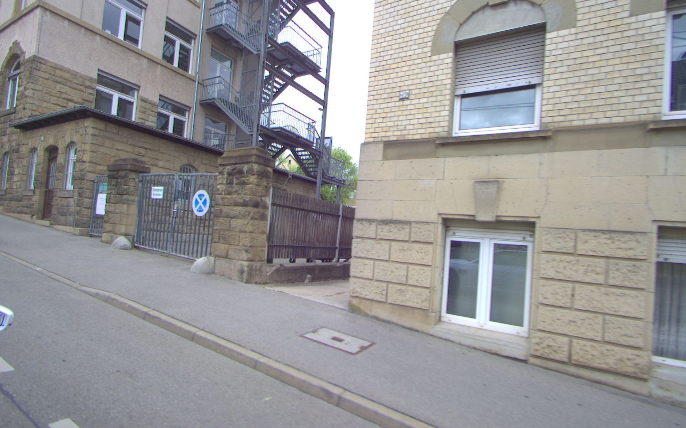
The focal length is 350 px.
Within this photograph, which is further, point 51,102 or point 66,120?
point 51,102

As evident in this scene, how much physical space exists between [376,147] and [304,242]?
3.81 metres

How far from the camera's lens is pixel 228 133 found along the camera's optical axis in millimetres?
21885

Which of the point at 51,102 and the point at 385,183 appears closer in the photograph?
the point at 385,183

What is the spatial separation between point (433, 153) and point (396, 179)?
0.66 meters

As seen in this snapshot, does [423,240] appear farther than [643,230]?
Yes

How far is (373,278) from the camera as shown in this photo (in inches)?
218

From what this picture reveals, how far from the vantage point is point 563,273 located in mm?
4238

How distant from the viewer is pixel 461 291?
5387 mm

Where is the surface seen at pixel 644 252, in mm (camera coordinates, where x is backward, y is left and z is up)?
(-3886, -3310, -304)

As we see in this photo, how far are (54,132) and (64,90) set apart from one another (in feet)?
11.8

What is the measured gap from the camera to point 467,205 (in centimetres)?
491

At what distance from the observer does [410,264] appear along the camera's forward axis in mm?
5249

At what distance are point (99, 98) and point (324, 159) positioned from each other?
12541 millimetres

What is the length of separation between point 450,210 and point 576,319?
6.44ft

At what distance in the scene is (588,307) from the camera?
4093mm

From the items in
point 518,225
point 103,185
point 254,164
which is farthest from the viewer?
point 103,185

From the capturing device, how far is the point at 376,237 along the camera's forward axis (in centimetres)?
556

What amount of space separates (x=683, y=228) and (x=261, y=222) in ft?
21.0

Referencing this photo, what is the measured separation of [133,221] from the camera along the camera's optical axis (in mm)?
9538

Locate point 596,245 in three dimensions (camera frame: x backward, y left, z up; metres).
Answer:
(-4.10, -2.93, -0.25)

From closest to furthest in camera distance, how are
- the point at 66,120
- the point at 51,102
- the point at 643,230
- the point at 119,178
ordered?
the point at 643,230, the point at 119,178, the point at 66,120, the point at 51,102

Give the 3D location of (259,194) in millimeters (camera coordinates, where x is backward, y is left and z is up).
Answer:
(-7120, 1709, 563)
